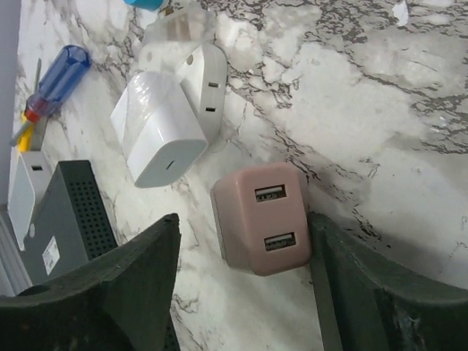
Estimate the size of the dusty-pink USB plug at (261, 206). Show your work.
True size ≈ 4.0 cm
Edge pixels: (254, 166), (273, 273)
Size in pixels = sqrt((273 - 254)^2 + (273 - 166)^2) = 109 px
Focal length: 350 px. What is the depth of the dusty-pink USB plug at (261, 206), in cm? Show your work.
Distance = focal length * true size / size in pixels = 350 * 4.0 / 109 = 12.8 cm
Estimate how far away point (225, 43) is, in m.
0.185
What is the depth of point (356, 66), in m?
0.137
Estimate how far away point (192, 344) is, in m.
0.224
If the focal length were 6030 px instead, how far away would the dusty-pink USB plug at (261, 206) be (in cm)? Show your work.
Distance = focal length * true size / size in pixels = 6030 * 4.0 / 109 = 221.3 cm
